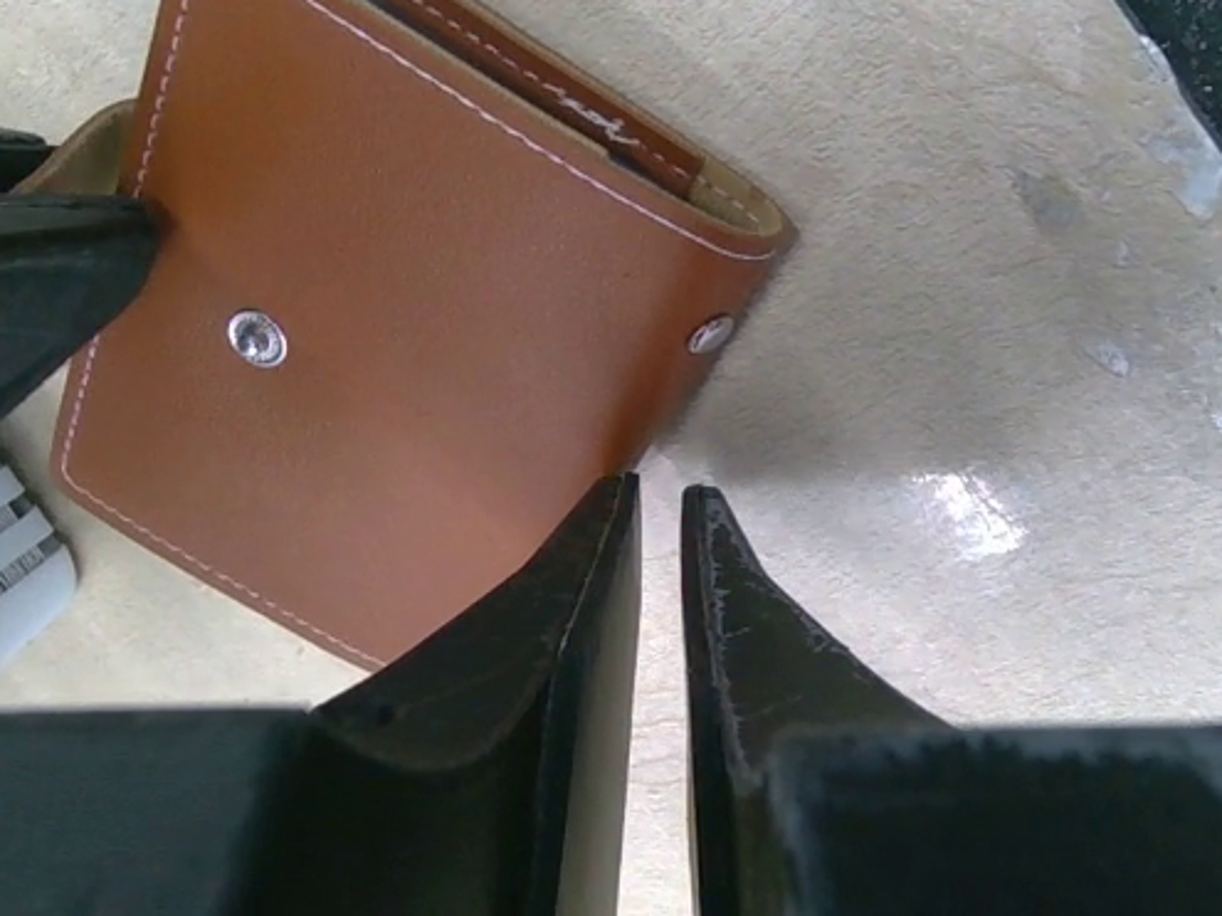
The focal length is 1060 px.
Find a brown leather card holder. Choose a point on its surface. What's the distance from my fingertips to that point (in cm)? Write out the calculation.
Where the fingertips would meet: at (657, 507), depth ≈ 14.8 cm
Brown leather card holder: at (462, 267), depth ≈ 13.6 cm
Forward = object depth - fingertip depth = 13.6 - 14.8 = -1.2 cm
Right of the fingertips ≈ -2.4 cm
Down from the fingertips ≈ -3.3 cm
Total distance = √(forward² + right² + down²) = √((-1.2)² + (-2.4)² + (-3.3)²) = 4.3 cm
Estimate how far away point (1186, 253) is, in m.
0.124
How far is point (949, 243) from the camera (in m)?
0.132
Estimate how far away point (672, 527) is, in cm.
16.4
